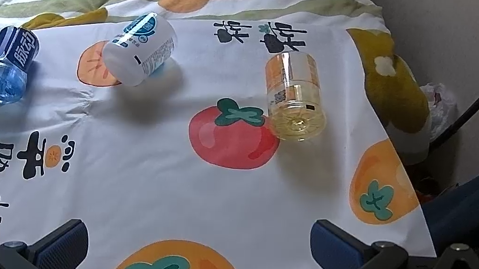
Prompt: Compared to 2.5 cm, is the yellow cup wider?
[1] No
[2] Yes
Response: 2

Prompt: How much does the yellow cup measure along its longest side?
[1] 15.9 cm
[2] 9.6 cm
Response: 2

